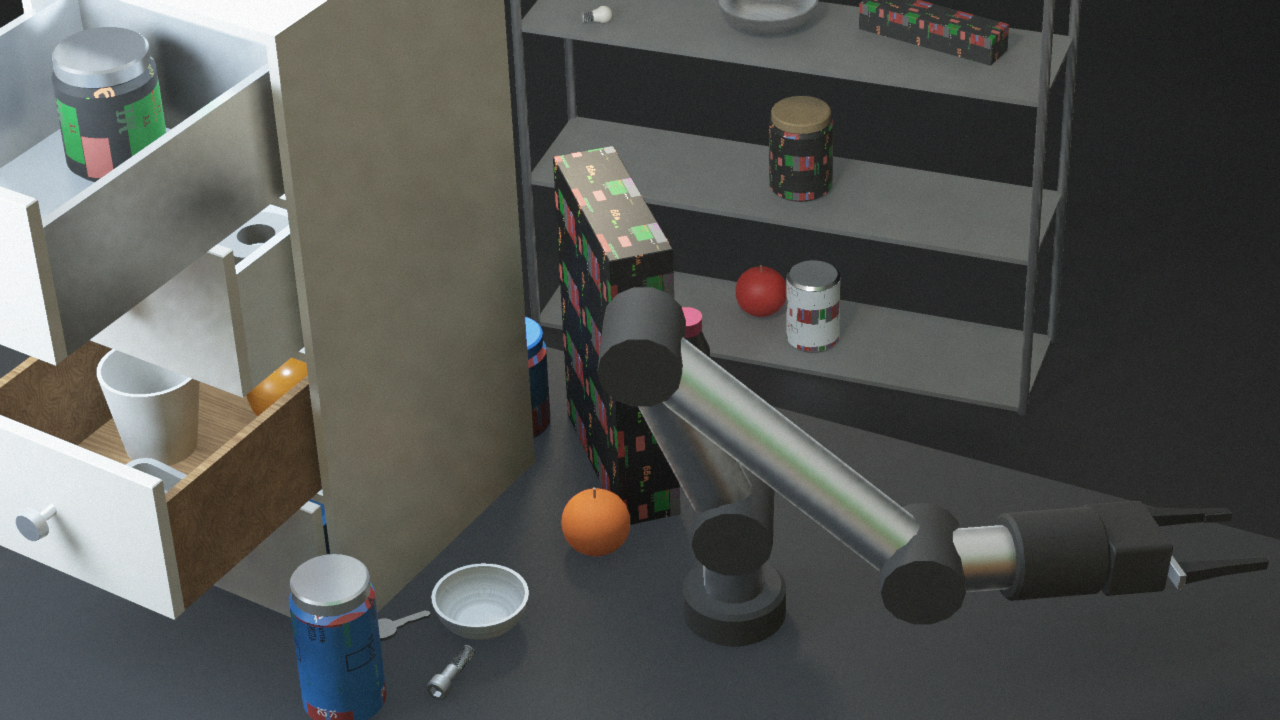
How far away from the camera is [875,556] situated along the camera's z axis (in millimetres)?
2124

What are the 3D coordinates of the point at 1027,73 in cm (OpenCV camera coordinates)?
(49.1, -36.3, 342.0)

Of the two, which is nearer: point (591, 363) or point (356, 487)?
point (356, 487)

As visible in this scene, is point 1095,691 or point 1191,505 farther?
point 1191,505

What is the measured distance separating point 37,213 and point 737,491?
65.3 centimetres

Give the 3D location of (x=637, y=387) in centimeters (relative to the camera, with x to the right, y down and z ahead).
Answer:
(-0.2, 2.2, 211.2)

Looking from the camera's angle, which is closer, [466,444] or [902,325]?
[466,444]

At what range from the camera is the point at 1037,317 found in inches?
150.36

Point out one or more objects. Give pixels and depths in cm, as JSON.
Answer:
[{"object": "jar", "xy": [105, 99], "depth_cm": 200.4}, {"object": "bolt", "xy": [449, 674], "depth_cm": 222.0}]

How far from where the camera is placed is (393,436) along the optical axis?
2246mm

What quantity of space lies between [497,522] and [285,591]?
22.0cm

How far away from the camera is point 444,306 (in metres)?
2.256

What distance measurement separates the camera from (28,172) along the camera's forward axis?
207.0 centimetres

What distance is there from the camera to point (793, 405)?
366.7 centimetres

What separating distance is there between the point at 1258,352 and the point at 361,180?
1.962 metres

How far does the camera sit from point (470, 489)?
238.4 centimetres

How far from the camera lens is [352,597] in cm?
212.0

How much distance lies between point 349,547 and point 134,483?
0.273 metres
